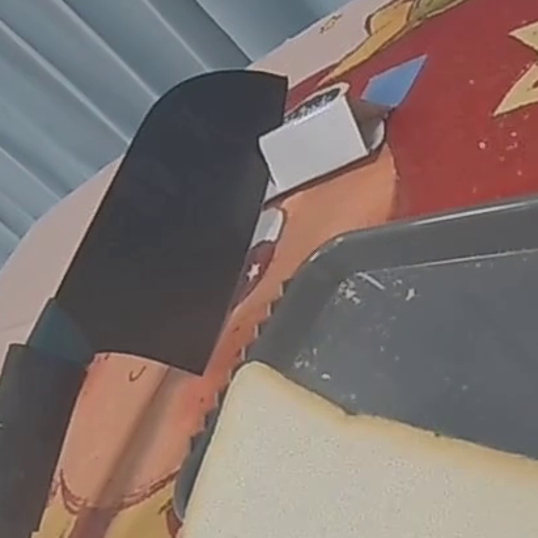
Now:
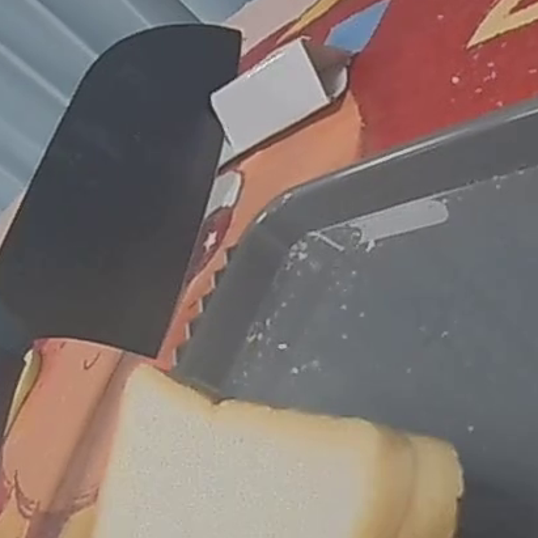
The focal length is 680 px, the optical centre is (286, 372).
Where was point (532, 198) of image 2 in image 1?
out of view
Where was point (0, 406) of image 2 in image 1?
[64, 410]
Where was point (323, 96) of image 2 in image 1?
[362, 146]
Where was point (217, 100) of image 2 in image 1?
[265, 143]
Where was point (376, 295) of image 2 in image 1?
[406, 336]
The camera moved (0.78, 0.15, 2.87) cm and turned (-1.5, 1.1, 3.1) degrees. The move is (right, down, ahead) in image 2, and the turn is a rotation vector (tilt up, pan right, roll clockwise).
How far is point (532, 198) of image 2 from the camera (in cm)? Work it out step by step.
Same point in image 1: out of view, so can't triangulate
Estimated depth ≈ 13.6 cm
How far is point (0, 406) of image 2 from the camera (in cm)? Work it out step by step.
Same point in image 1: (64, 410)
Lens distortion: too large to triangulate
Estimated depth ≈ 20.2 cm
